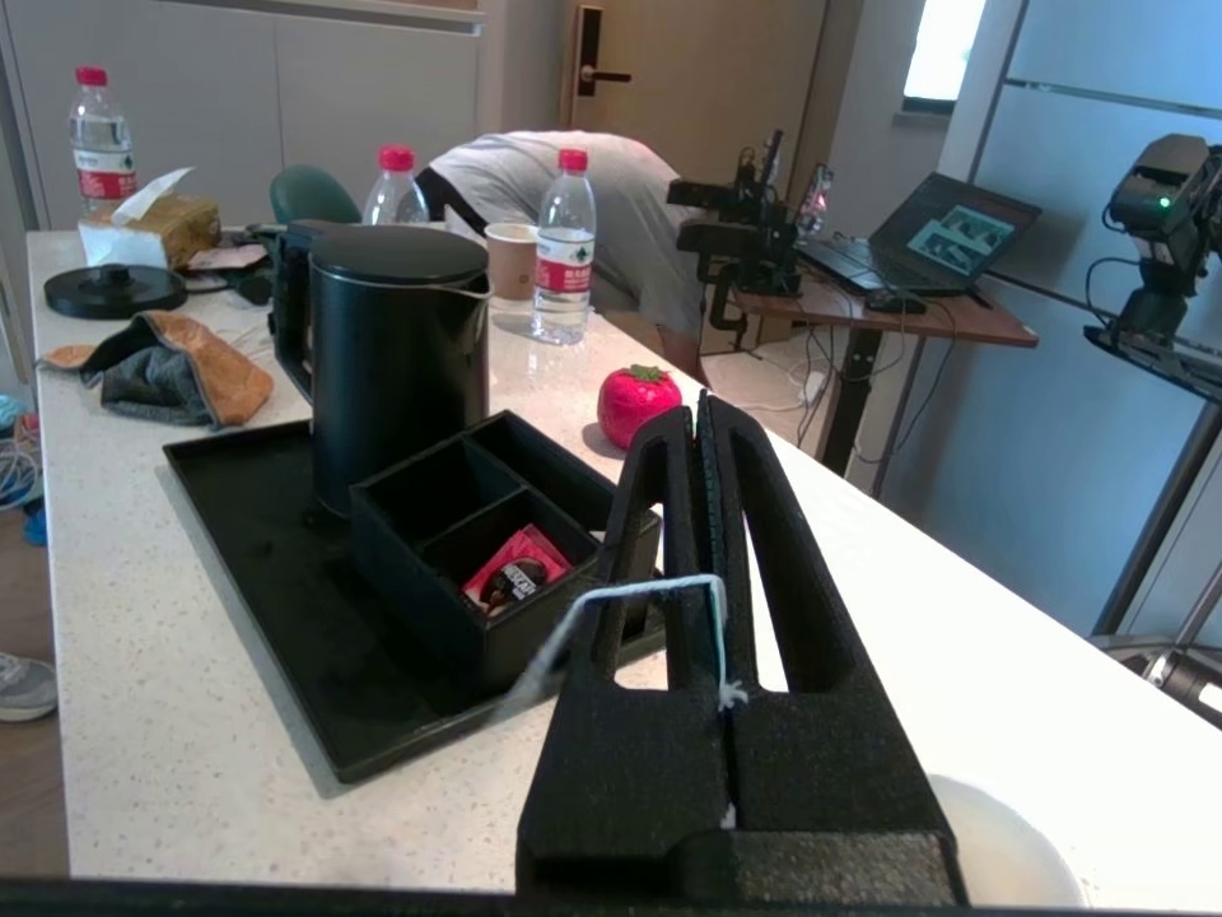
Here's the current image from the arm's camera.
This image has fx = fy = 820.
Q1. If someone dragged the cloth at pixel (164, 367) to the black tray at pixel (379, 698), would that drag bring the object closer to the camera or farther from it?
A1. closer

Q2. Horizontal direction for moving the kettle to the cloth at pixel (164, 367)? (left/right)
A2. left

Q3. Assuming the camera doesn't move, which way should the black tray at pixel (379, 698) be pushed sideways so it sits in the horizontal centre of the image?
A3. right

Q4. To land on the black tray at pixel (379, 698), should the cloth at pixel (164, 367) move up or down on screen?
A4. down

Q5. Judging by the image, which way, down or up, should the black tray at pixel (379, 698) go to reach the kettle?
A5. up

